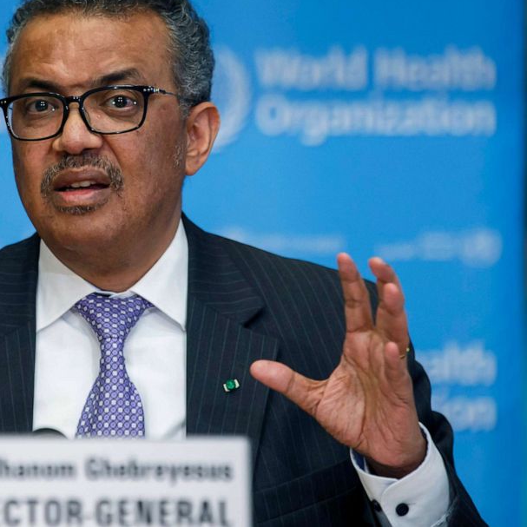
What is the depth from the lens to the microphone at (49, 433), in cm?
461.3
